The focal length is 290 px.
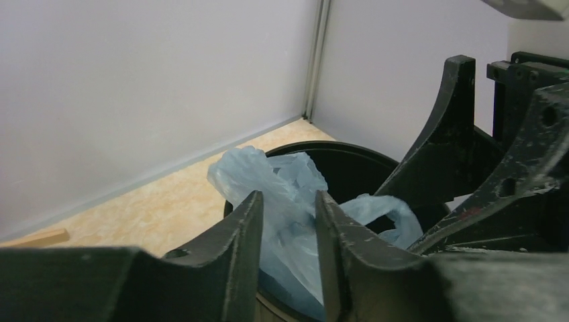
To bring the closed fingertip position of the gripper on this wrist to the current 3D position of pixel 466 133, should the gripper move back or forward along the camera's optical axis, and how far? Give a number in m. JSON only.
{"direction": "forward", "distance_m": 0.042}

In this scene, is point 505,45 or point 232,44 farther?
point 232,44

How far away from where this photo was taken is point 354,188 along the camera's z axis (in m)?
0.416

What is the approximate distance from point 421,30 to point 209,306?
0.729 m

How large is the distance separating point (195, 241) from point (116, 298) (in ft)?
0.189

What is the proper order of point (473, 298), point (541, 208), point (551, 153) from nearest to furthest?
point (473, 298)
point (551, 153)
point (541, 208)

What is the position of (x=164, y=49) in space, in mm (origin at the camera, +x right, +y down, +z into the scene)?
(-248, -220, 571)

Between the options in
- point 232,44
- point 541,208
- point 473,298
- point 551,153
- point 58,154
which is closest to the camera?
point 473,298

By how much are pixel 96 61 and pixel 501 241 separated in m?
0.610

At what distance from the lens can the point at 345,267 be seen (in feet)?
0.212

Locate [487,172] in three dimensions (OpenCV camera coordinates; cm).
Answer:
(13.1, 0.7, 19.0)

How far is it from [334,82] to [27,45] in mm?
691

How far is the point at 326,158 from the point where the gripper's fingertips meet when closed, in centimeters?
25.1

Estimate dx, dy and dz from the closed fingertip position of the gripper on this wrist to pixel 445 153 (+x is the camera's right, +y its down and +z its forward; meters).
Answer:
(0.107, -0.025, 0.048)

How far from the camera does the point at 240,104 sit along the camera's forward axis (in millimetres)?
779

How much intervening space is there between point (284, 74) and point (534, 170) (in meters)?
0.769

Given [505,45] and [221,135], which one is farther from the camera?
[221,135]

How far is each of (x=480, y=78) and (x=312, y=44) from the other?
17.66 inches

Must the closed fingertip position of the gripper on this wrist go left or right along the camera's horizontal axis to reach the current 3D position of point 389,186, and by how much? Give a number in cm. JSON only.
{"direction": "right", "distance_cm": 7.2}

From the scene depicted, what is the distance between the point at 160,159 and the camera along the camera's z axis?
27.46 inches

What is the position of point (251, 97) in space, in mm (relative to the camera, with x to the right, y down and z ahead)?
(-102, -174, 796)

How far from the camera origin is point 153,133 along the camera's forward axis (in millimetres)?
649

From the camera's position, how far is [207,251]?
0.078m

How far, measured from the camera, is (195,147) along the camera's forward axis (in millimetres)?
750

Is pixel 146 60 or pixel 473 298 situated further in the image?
pixel 146 60

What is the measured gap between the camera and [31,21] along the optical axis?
423 mm

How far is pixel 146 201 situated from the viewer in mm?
620
